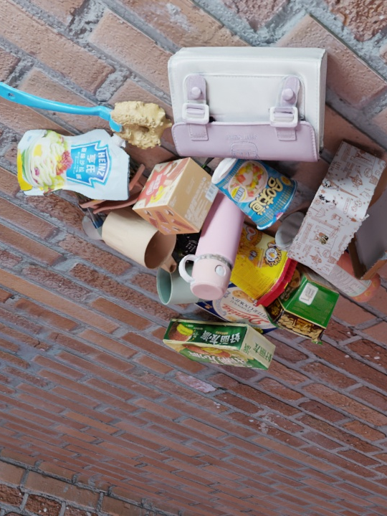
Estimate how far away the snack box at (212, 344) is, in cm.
146.9
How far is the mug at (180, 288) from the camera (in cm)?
129.1
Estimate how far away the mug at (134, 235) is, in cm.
117.0
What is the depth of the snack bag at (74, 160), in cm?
105.1
